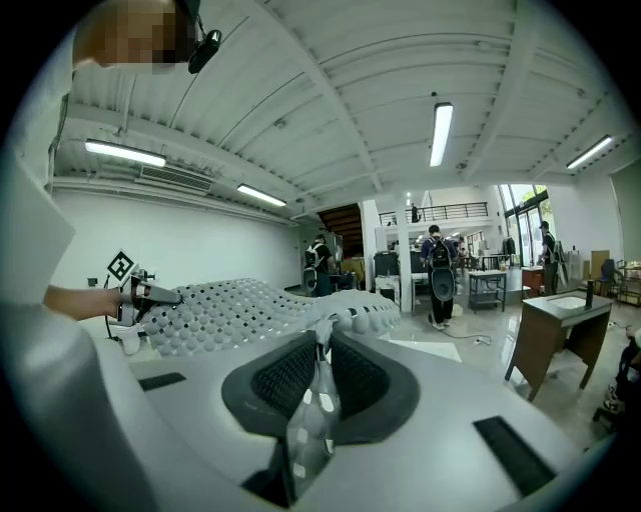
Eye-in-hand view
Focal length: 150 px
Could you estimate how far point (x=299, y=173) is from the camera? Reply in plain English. Maybe 267 cm.
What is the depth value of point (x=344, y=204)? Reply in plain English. Maybe 377 cm.
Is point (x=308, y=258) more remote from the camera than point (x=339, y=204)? no
